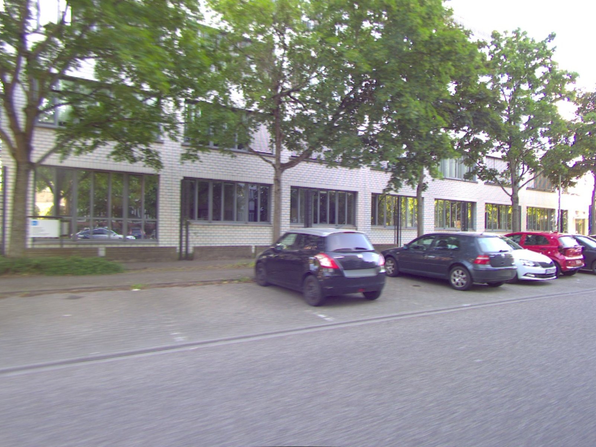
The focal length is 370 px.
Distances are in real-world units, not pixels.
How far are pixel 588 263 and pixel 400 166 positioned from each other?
8.17 meters

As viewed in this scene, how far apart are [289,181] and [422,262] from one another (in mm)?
10584

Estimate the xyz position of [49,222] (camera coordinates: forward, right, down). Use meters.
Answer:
(12.17, -8.22, -0.01)

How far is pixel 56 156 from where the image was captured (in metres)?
14.6

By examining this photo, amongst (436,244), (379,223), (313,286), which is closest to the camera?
(313,286)

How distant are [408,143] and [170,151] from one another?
1087 cm

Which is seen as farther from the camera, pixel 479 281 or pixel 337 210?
pixel 337 210

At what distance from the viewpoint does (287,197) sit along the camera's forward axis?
1965cm

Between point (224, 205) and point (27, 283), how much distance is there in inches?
541

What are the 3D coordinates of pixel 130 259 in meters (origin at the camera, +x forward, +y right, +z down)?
(13.01, -5.92, 1.21)

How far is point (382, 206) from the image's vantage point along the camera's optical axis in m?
23.4

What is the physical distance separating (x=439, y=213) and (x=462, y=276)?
18.0 m

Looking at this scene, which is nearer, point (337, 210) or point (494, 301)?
point (494, 301)

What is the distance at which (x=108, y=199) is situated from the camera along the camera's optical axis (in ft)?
51.5

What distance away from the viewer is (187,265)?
1148cm

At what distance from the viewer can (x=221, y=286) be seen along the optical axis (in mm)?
8703

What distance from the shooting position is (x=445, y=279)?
10.7 metres

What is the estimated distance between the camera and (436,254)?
10156 mm

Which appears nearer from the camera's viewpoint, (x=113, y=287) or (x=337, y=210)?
(x=113, y=287)

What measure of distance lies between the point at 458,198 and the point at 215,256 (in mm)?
19817

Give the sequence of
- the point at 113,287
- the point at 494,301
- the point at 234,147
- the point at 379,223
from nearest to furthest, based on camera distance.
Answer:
1. the point at 494,301
2. the point at 113,287
3. the point at 234,147
4. the point at 379,223

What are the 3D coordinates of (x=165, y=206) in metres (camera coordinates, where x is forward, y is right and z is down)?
(16.59, -5.96, -0.74)

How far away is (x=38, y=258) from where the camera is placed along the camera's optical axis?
9466 mm
